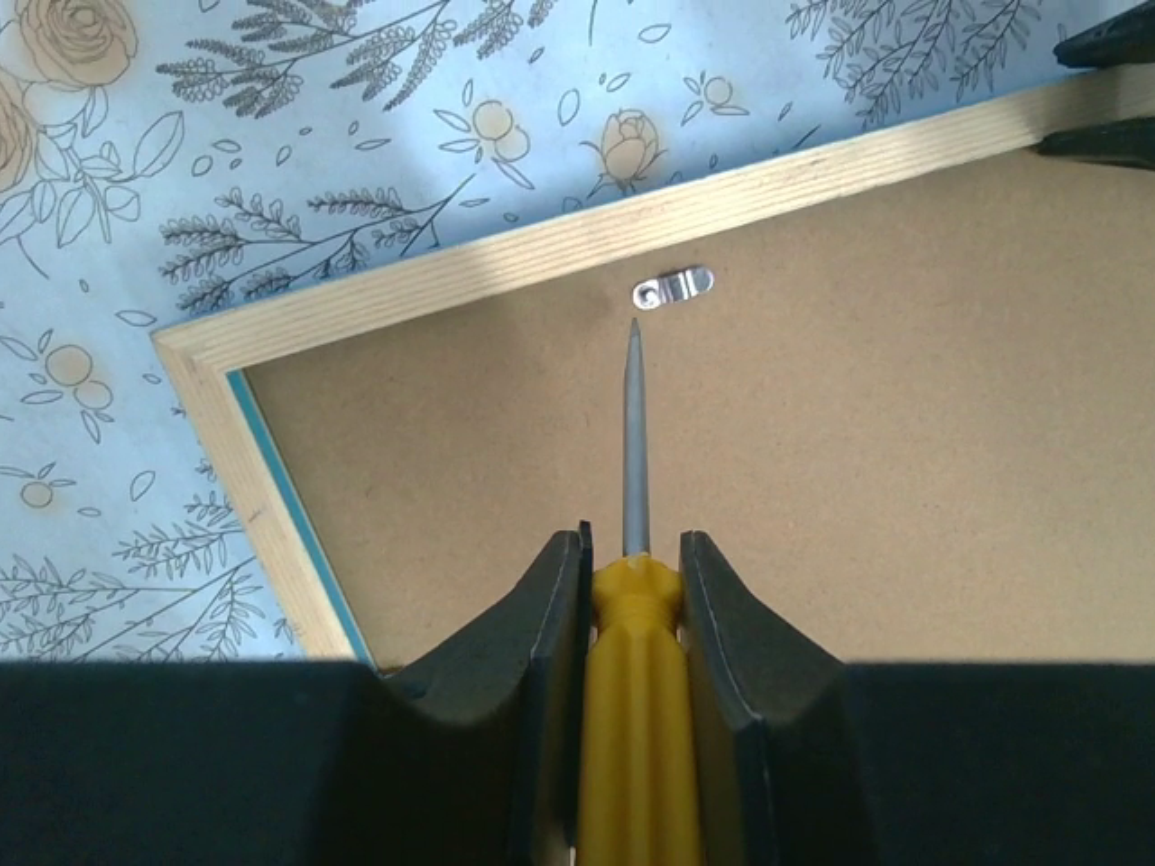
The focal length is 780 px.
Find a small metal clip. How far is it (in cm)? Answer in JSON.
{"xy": [675, 287], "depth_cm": 22.4}
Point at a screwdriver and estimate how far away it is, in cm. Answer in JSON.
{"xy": [637, 794], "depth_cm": 8.8}
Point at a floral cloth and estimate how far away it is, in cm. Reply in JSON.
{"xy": [170, 157], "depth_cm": 20.5}
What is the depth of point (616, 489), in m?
0.244
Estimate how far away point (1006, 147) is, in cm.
21.9
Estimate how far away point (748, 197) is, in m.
0.213
